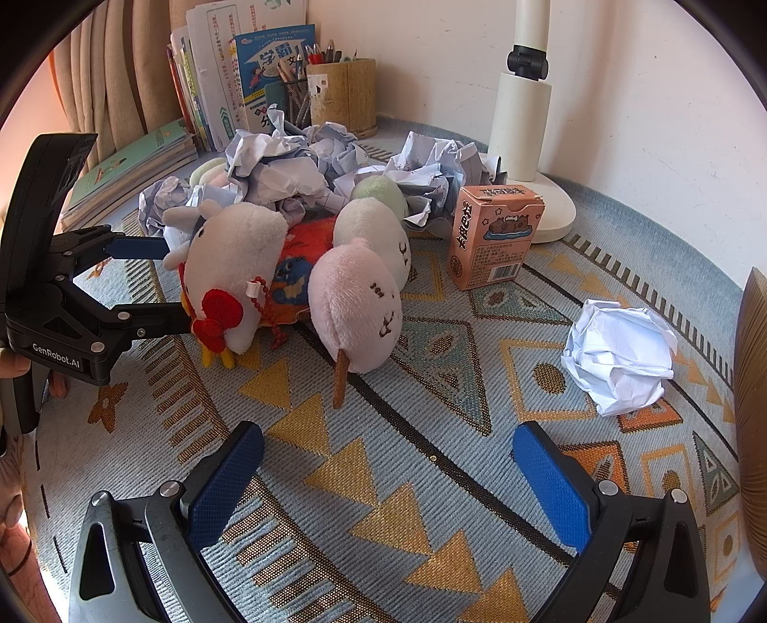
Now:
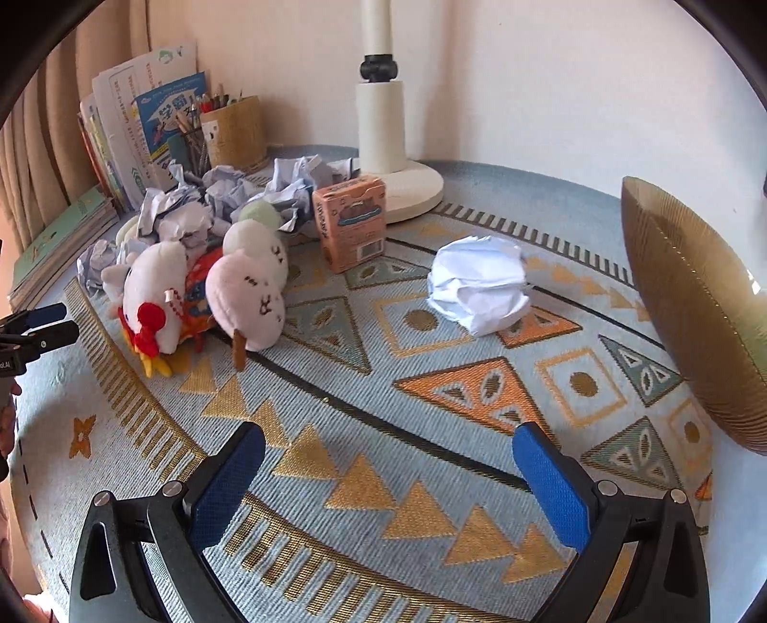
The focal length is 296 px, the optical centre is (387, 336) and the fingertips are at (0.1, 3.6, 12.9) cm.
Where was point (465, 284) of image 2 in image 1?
[619, 363]
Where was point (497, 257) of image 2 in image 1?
[654, 339]
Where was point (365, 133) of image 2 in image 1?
[501, 130]
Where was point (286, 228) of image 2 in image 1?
[416, 221]
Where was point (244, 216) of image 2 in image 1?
[365, 193]
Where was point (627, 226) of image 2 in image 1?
[743, 319]
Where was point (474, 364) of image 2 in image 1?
[592, 446]
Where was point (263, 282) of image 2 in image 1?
[390, 294]
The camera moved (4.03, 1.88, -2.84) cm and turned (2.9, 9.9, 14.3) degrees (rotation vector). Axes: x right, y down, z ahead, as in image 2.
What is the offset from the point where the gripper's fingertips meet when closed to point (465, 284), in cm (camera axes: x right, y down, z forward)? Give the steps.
Same point in image 1: (619, 363)
Lens distortion: too large to triangulate
Depth ≈ 13.7 cm
Right of the camera = (x − centre x) × depth ÷ focal length = (465 − 387) × 13.7 ÷ 296 = 3.6 cm
Down from the camera = (y − centre y) × depth ÷ focal length = (284 − 336) × 13.7 ÷ 296 = -2.4 cm
From the fingertips = (right, down, depth) − fingertips = (3.6, -2.4, 13.7) − (0.1, 3.6, 12.9) = (3.5, -6.0, 0.8) cm
Is that point where the fingertips would close? no
